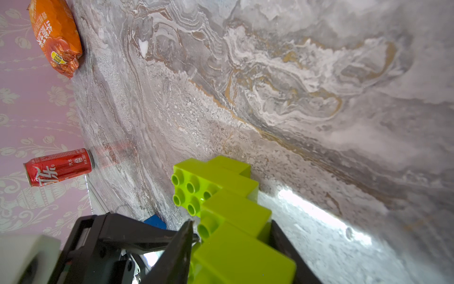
1. Should the green lego @ (199, 178) go down or up in the frame in order to reach the lime-green brick @ (234, 258)?
Down
2. To get to the lime green brick @ (227, 207), does the lime-green brick @ (234, 258) need to travel up or down in the frame?
Up
3. Seen from the camera, does the green lego @ (199, 178) have to move closer or farther to get over to the lime-green brick @ (234, 258)?
Closer
4. What lateral direction should the gripper take to retreat from the green lego @ (199, 178)?
Right
